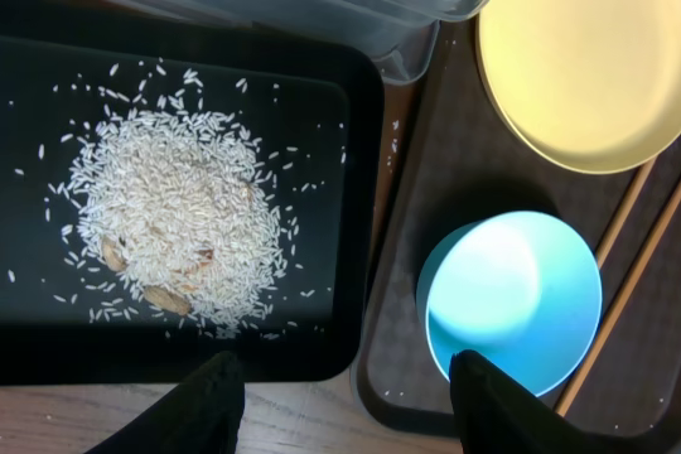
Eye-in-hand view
(1) How far away along the pointing direction is the black tray at (33, 342) from the gripper fingertips?
[1] 2 centimetres
[2] 1 centimetre
[3] 11 centimetres
[4] 5 centimetres
Solution: 3
(2) left or right to line up w/ the black tray at (33, 342)?
[1] right
[2] left
Solution: 2
(3) fingertips to the wooden chopstick at (613, 314) under 14 centimetres?
[1] No
[2] Yes
Solution: 1
